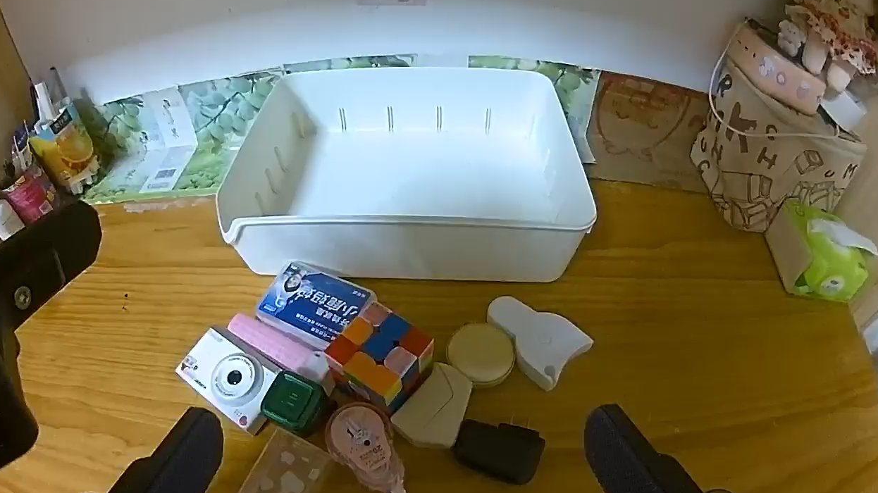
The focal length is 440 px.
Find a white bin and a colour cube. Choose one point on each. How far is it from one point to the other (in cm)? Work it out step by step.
White bin: pixel (411, 172), depth ≈ 47.0 cm
Colour cube: pixel (380, 357), depth ≈ 28.5 cm
Gap in the image plane ≈ 17.3 cm
Depth gap = 47.0 − 28.5 = 18.5 cm
Straight-line distance = √(gap in the image plane² + depth gap²) = √(17.3² + 18.5²) = 25.3 cm
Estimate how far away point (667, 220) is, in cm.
42.0
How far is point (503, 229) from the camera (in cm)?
31.0
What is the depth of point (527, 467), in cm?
26.9
